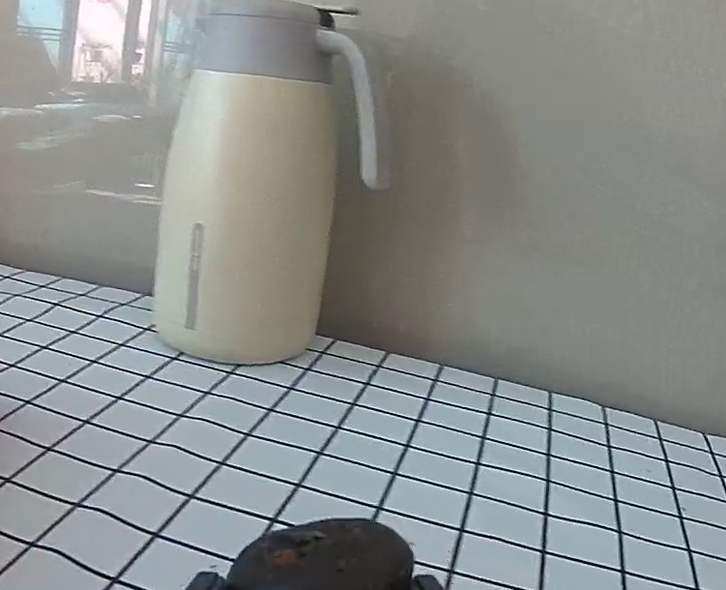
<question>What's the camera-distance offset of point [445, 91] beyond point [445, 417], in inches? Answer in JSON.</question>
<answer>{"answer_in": 3.0}</answer>
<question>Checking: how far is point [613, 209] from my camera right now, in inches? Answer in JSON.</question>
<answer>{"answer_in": 22.3}</answer>
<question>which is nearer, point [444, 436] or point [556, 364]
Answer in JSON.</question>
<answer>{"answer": "point [444, 436]"}</answer>
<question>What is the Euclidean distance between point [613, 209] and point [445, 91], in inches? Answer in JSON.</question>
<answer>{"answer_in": 6.5}</answer>
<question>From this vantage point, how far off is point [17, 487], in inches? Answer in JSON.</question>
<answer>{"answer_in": 13.3}</answer>
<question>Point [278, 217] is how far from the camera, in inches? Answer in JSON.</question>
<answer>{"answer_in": 20.0}</answer>
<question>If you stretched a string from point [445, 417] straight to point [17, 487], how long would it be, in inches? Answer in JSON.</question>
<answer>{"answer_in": 11.5}</answer>
